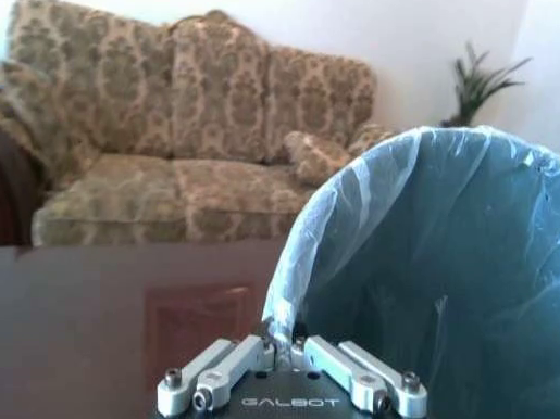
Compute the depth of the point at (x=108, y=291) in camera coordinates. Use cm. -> 78.0 centimeters
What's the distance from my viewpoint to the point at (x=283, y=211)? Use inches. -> 60.0 inches
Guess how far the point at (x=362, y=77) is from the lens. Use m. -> 2.252 meters
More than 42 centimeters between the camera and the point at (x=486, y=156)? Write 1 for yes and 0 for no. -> 0
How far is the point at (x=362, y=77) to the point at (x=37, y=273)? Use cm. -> 196.2 centimeters
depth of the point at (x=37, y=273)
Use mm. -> 787 millimeters
